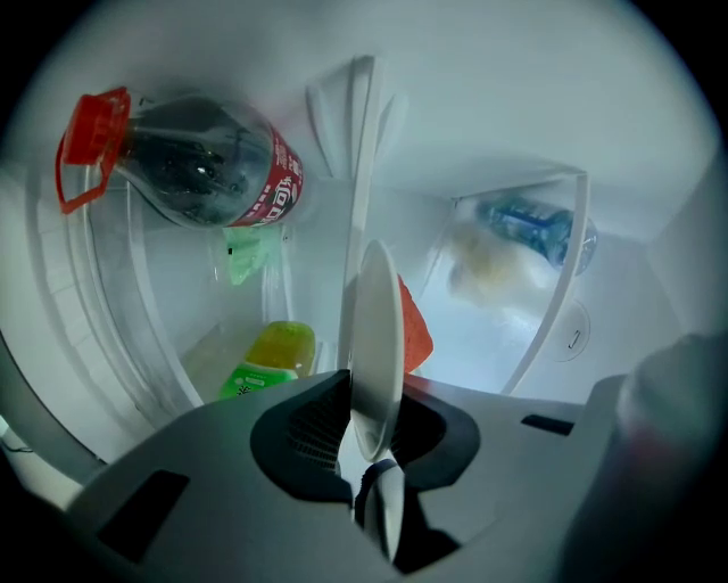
In this picture, how far from the camera is the spot at pixel column 297, row 173 (cm)? Roughly is fine. Number only.
Answer: 15
How far off is the spot at pixel column 309, row 267 from whoever took this picture (cm)? Roughly is fine. Number only.
Answer: 37
How far does the spot at pixel column 330, row 305 lie from the point of view of this shot (cm)? Roughly is fine. Number only.
Answer: 40
Estimate the distance between the camera and the spot at pixel column 337, row 241. [cm] Roughly is fine. Number only.
Answer: 35
